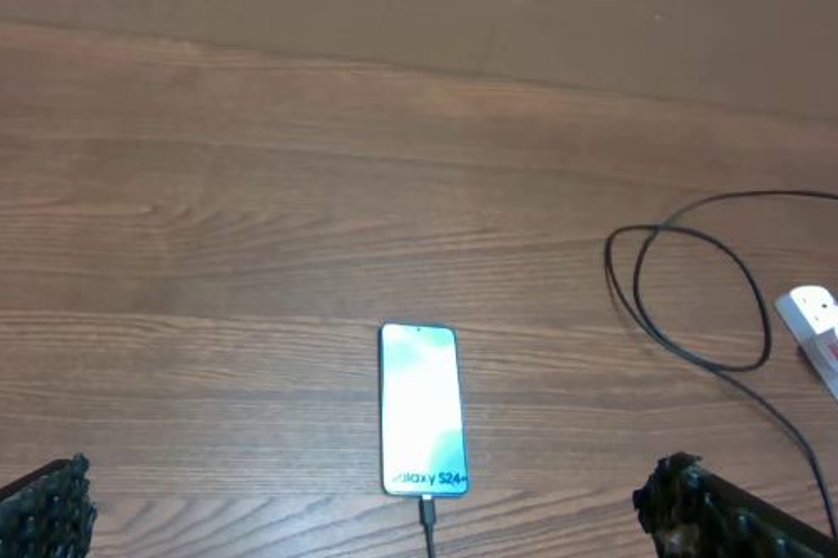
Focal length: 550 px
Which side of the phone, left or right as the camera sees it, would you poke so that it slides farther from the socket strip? right
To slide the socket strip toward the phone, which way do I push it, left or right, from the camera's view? left
